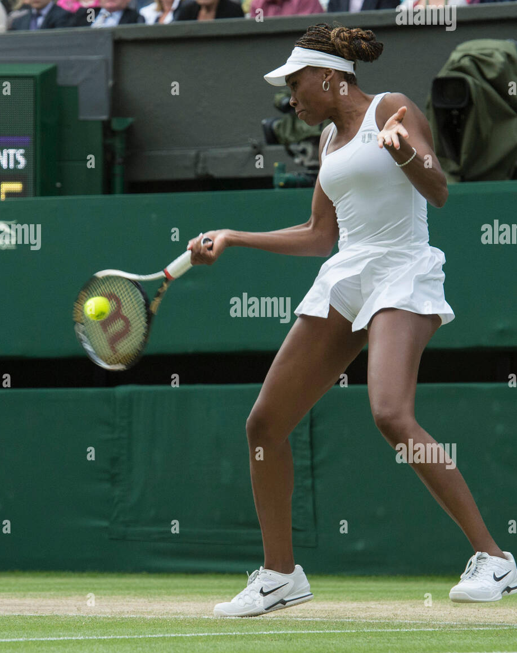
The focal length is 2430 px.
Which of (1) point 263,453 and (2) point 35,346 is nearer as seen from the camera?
(1) point 263,453

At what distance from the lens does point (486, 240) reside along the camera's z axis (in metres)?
12.8

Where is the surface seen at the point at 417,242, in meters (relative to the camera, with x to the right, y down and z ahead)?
(0.52, -0.27, 7.90)

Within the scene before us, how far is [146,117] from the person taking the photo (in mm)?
17209

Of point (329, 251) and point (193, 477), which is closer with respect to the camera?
point (329, 251)

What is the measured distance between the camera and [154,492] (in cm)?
1353

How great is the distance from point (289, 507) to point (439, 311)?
0.93m

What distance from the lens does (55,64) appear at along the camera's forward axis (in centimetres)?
1579

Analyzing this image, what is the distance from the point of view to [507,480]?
41.0 ft

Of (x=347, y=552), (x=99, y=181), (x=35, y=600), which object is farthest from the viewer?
(x=99, y=181)

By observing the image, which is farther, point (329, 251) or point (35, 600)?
point (35, 600)

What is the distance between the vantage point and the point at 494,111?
43.3ft

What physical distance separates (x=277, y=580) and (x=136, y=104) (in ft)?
31.1

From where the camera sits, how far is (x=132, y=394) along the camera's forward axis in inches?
540

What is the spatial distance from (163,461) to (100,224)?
1430mm

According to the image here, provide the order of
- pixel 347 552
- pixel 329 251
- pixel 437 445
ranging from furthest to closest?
pixel 347 552
pixel 329 251
pixel 437 445

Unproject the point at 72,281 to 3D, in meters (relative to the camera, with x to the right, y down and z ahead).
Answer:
(-1.07, -0.26, 13.96)

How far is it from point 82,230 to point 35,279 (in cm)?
42

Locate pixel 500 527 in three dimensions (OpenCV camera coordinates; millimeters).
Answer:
(1244, 1033, 12472)

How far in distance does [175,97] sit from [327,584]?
5686 millimetres

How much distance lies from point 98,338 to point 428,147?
1.89 m

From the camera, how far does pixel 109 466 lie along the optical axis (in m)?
13.7

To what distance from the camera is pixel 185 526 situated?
13442 mm
